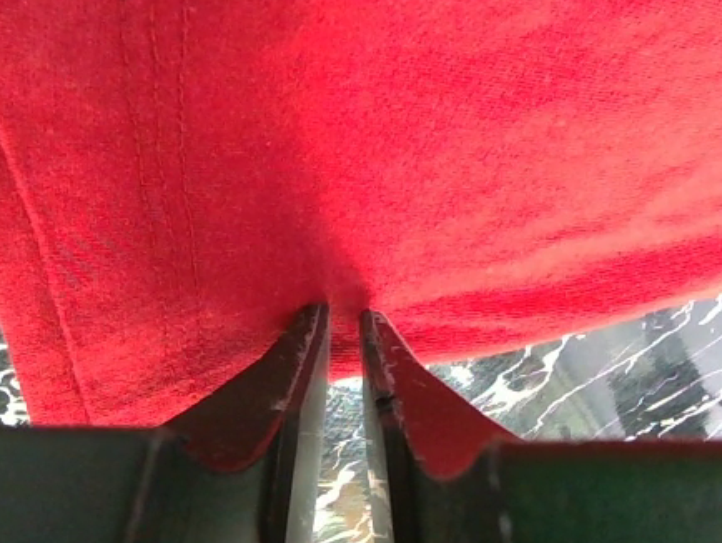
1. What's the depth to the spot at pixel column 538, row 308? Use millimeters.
182 millimeters.
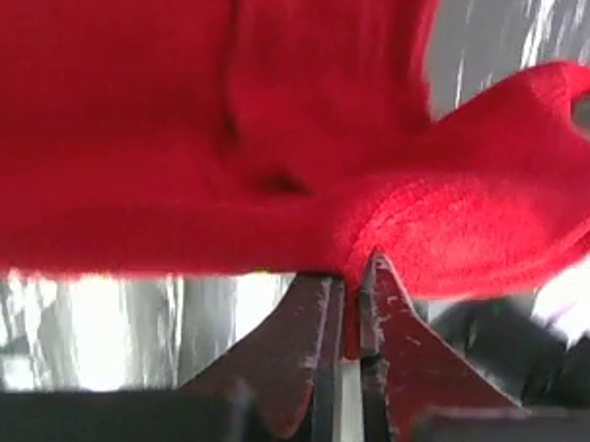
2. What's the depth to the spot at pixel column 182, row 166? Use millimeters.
236 millimeters.
